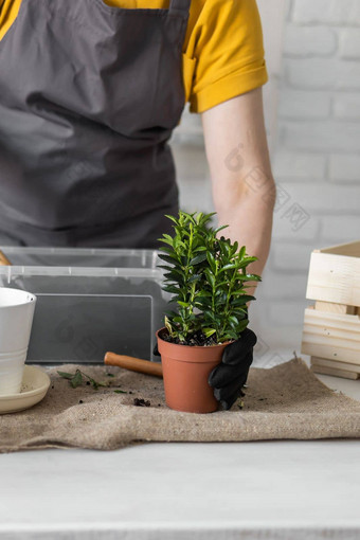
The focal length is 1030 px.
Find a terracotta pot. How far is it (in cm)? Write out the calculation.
Location: (189, 375)
Edges: (165, 328), (199, 412)
Apparent size = √((199 − 165)² + (412 − 328)²) = 91 px
True size ≈ 13.3 cm
Distance = focal length × true size ÷ apparent size = 1030 × 13.3 ÷ 91 = 150.5 cm
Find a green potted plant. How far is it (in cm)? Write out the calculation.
Location: (199, 306)
Edges: (191, 410), (212, 213)
Apparent size = √((212 − 191)² + (410 − 213)²) = 198 px
True size ≈ 29.2 cm
Distance = focal length × true size ÷ apparent size = 1030 × 29.2 ÷ 198 = 151.9 cm
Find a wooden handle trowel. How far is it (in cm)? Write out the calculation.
Location: (133, 364)
Edges: (105, 357), (161, 371)
Apparent size = √((161 − 105)² + (371 − 357)²) = 58 px
True size ≈ 9.5 cm
Distance = focal length × true size ÷ apparent size = 1030 × 9.5 ÷ 58 = 168.7 cm
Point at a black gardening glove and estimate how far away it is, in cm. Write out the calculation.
Location: (233, 370)
Edges: (222, 408), (249, 328)
Apparent size = √((249 − 222)² + (408 − 328)²) = 84 px
True size ≈ 12.2 cm
Distance = focal length × true size ÷ apparent size = 1030 × 12.2 ÷ 84 = 149.6 cm
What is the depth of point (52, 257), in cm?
210.6
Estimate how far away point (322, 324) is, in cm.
179.1
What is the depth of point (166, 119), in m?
2.173
